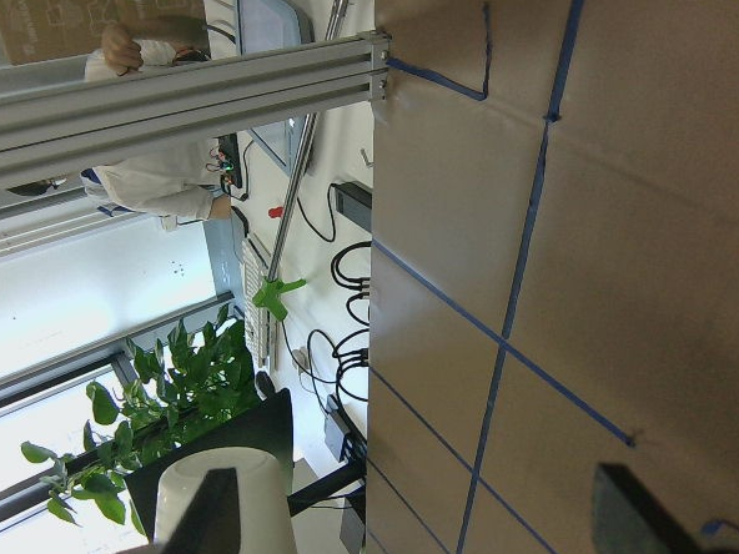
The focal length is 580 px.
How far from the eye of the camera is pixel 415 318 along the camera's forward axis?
75.5 centimetres

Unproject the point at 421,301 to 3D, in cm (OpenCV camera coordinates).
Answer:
(6.5, 3.1, 72.9)

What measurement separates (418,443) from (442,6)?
60.6 cm

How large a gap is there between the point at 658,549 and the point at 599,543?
0.106 ft

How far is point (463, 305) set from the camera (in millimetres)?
657

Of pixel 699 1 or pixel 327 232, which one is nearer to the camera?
pixel 699 1

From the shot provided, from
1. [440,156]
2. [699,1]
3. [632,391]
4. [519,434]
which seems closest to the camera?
[699,1]

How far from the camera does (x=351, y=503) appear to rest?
1280 mm

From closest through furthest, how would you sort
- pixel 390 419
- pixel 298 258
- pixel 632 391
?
1. pixel 632 391
2. pixel 390 419
3. pixel 298 258

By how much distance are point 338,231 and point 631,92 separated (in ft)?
2.08

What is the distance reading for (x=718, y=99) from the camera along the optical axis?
0.36 m

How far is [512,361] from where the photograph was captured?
62.3 centimetres

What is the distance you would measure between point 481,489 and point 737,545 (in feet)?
1.13

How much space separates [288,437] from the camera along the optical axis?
1180 millimetres

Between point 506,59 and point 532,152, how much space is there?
8.1 cm

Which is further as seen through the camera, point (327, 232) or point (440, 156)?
point (327, 232)

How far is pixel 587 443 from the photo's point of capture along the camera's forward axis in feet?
1.87

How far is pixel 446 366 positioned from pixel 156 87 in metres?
0.46

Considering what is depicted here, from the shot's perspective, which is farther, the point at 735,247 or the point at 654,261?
the point at 654,261

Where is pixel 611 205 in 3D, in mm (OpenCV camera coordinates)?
(188, -56, 452)

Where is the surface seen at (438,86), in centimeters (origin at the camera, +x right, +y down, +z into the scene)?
(6.7, -18.6, 56.4)

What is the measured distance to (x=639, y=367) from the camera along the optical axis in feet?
1.59

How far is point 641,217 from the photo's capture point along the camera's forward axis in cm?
43.4
